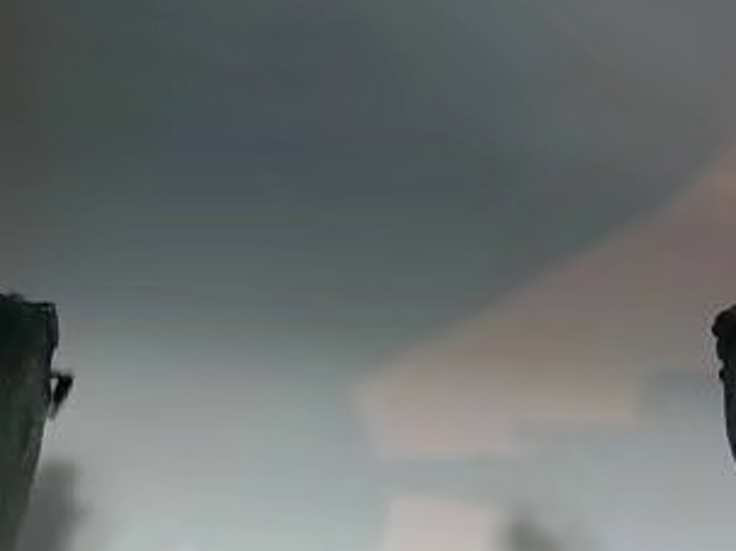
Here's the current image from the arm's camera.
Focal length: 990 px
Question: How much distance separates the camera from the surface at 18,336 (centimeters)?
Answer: 9 centimeters

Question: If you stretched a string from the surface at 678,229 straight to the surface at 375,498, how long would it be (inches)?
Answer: 5 inches

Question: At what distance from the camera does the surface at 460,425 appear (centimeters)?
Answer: 18 centimeters

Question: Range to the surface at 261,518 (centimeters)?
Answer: 15 centimeters

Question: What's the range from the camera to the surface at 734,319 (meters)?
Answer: 0.10 meters

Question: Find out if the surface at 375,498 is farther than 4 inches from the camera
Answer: yes

